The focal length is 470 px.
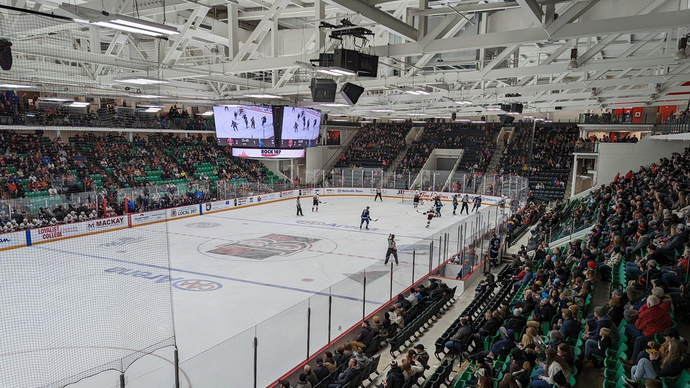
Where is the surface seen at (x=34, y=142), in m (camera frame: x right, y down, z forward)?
(-13.19, -2.19, 20.06)

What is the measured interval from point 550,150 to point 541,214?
45.7 feet

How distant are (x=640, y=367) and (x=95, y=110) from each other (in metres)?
16.2

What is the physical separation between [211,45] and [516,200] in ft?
59.4

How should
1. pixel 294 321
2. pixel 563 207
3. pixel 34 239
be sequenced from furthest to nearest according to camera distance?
pixel 563 207, pixel 34 239, pixel 294 321

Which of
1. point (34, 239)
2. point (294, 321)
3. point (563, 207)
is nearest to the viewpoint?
point (294, 321)

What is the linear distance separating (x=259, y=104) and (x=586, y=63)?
15.4 meters

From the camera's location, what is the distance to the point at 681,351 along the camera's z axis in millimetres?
4891

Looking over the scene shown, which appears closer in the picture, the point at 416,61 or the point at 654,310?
the point at 654,310

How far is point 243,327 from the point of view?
9.62m

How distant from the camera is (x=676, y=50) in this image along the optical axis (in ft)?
33.3

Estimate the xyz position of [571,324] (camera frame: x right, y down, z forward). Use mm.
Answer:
(3249, 1878, 6797)

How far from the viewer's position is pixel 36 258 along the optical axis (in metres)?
15.5

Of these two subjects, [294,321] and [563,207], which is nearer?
[294,321]

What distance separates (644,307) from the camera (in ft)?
20.0

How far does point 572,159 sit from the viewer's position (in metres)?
34.3

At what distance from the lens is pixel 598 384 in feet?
19.4

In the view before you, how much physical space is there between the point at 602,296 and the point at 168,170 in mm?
23381

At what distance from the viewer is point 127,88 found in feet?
51.0

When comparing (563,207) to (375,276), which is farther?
(563,207)

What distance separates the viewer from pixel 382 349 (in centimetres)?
898

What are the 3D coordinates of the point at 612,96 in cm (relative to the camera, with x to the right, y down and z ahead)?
(1043, -380, 1847)

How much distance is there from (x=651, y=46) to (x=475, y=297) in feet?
25.1
